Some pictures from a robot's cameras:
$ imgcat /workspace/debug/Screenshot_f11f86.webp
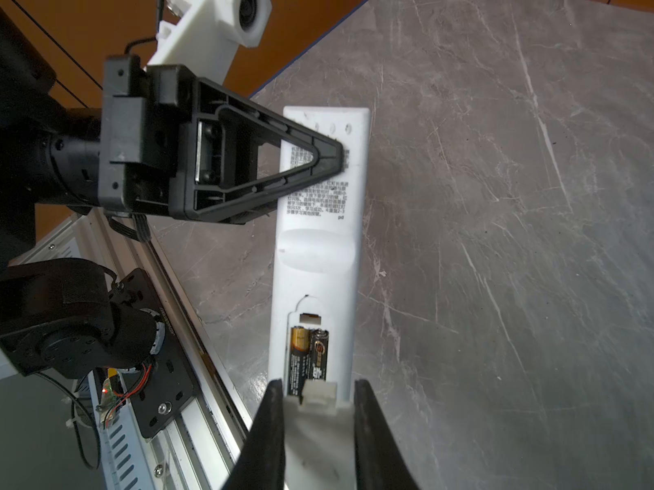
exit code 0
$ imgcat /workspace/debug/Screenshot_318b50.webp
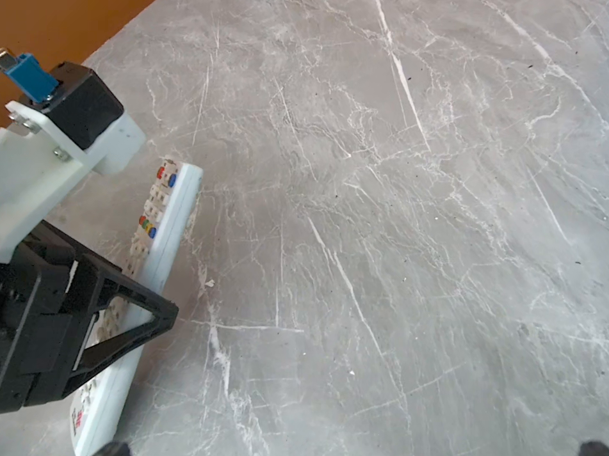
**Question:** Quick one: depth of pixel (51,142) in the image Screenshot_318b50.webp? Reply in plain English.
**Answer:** From the lens, pixel (51,142) in the image Screenshot_318b50.webp is about 22.8 cm away.

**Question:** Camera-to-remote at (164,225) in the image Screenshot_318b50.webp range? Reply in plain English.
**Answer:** The depth of the remote at (164,225) in the image Screenshot_318b50.webp is 27.7 cm.

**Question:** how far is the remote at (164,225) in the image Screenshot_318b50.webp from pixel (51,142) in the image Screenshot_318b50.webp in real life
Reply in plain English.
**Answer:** The Euclidean distance from pixel (51,142) in the image Screenshot_318b50.webp to the remote at (164,225) in the image Screenshot_318b50.webp measures 7.3 cm.

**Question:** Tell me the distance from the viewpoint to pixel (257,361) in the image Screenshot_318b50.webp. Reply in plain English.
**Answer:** Pixel (257,361) in the image Screenshot_318b50.webp sits 30.7 cm from the camera.

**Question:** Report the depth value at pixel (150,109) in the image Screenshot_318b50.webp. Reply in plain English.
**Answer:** The distance between the lens and pixel (150,109) in the image Screenshot_318b50.webp is 50.9 cm.

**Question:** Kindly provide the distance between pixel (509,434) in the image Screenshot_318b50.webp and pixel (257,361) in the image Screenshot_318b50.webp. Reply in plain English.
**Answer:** The distance from pixel (509,434) in the image Screenshot_318b50.webp to pixel (257,361) in the image Screenshot_318b50.webp is 16.6 cm.

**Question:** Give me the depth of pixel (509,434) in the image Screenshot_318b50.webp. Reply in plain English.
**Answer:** The camera is separated from pixel (509,434) in the image Screenshot_318b50.webp by 23.2 cm.

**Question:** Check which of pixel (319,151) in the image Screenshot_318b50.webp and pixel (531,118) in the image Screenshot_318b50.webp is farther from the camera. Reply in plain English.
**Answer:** Seen from the camera, of pixel (319,151) in the image Screenshot_318b50.webp and pixel (531,118) in the image Screenshot_318b50.webp the further one is pixel (319,151) in the image Screenshot_318b50.webp.

